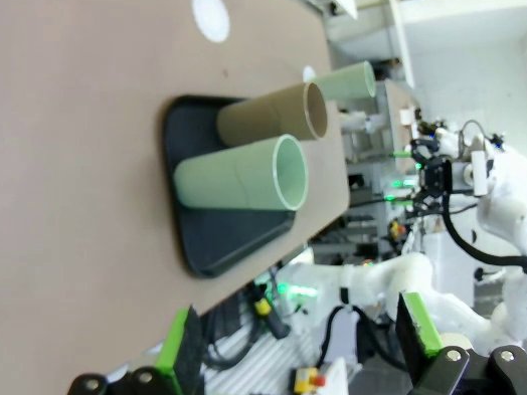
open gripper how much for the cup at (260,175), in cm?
Maybe 7.3 cm.
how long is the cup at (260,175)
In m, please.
I'd say 0.172 m.
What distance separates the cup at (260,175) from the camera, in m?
It's roughly 0.390 m from the lens.
